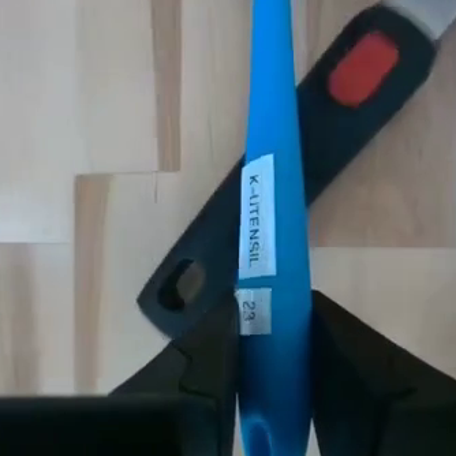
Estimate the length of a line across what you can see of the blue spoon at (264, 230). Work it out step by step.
Physical span ≈ 1.4 cm
Endpoints: (240, 230), (306, 230)
Apparent span = 306 - 240 = 66 px
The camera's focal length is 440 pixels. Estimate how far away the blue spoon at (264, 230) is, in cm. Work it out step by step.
Depth = focal length * physical span / apparent span = 440 * 1.4 / 66 = 9.3 cm
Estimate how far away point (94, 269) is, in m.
0.17
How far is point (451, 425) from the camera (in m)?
0.04
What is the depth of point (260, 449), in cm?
8.4
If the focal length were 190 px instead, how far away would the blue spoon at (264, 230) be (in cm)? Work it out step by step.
Depth = focal length * physical span / apparent span = 190 * 1.4 / 66 = 4.0 cm
